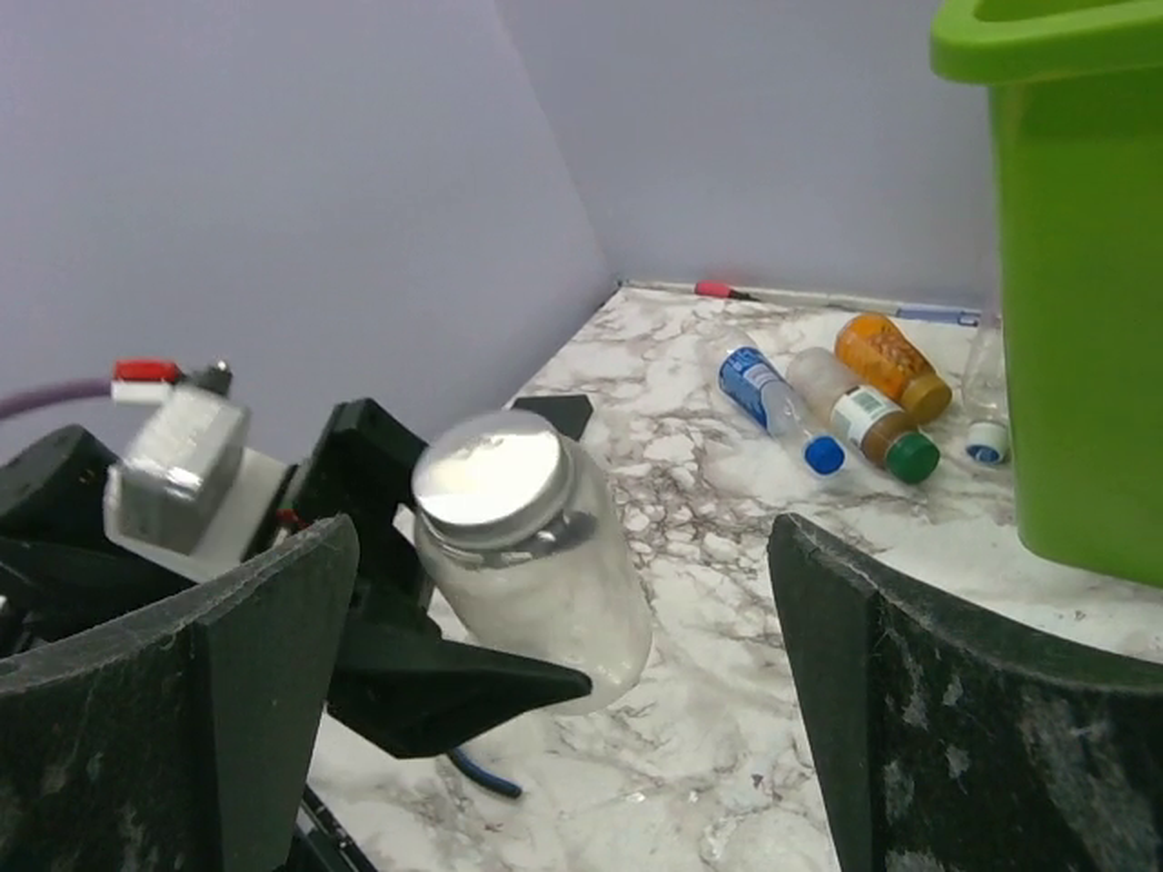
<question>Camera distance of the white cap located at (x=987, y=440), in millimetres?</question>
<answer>572 millimetres</answer>
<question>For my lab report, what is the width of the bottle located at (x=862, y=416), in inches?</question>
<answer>2.0 inches</answer>
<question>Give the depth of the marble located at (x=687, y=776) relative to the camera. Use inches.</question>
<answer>19.7 inches</answer>
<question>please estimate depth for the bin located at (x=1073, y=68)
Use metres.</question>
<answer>0.276 metres</answer>
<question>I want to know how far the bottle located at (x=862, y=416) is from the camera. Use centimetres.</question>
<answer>61.1 centimetres</answer>
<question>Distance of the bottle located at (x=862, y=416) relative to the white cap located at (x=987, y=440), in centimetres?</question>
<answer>9.8 centimetres</answer>
